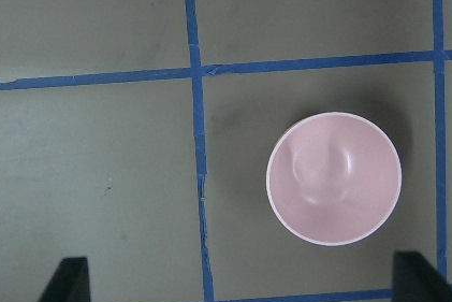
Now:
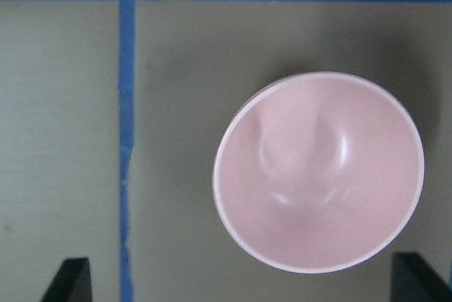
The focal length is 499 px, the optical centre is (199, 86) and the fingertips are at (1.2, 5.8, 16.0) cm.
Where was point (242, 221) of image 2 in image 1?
[287, 216]
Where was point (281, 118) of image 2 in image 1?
[305, 146]
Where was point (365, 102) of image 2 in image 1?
[359, 131]
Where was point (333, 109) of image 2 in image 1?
[338, 137]
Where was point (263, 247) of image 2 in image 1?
[303, 232]
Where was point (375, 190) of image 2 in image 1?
[372, 189]
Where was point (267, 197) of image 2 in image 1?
[302, 200]
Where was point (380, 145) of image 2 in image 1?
[372, 159]
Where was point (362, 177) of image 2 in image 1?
[362, 182]
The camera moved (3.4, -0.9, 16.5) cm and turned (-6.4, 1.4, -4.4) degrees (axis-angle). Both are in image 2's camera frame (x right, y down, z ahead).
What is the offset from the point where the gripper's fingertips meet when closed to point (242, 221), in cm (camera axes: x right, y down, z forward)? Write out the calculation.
Match in image 1: (287, 216)
Lens distortion: small
Without the rotation = (287, 216) rotated by (6.4, -1.4, 4.4) degrees = (265, 163)
Disparity in y = 163 - 221 = -58 px
Pixels from centre = 163 - 86 = 77 px
Depth = (focal length × move down - pixels from centre × move ahead) / disparity = (499 × (-0.9) - 77 × 16.5) / (-58) = (-449.1 - 1270.5) / (-58) = -1719.6 / (-58) = 29.6 cm
Right of the camera = (x - centre x) × depth / focal length = (242 - 199) × 29.6 / 499 = 2.6 cm
Down from the camera = (y - centre y) × depth / focal length = (221 - 86) × 29.6 / 499 = 8.0 cm
From the fingertips = (right, down, depth) - fingertips = (2.6, 8.0, 29.6) - (1.2, 5.8, 16.0) = (1.4, 2.2, 13.6) cm
If I closed now, would that point be between the fingertips? no
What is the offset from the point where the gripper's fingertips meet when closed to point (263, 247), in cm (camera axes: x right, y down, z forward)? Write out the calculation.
Match in image 1: (303, 232)
Lens distortion: small
Without the rotation = (303, 232) rotated by (6.4, -1.4, 4.4) degrees = (279, 179)
Disparity in y = 179 - 247 = -68 px
Pixels from centre = 179 - 86 = 93 px
Depth = (focal length × move down - pixels from centre × move ahead) / disparity = (499 × (-0.9) - 93 × 16.5) / (-68) = (-449.1 - 1534.5) / (-68) = -1983.6 / (-68) = 29.2 cm
Right of the camera = (x - centre x) × depth / focal length = (263 - 199) × 29.2 / 499 = 3.7 cm
Down from the camera = (y - centre y) × depth / focal length = (247 - 86) × 29.2 / 499 = 9.4 cm
From the fingertips = (right, down, depth) - fingertips = (3.7, 9.4, 29.2) - (1.2, 5.8, 16.0) = (2.5, 3.6, 13.2) cm
If I closed now, would that point be between the fingertips? no
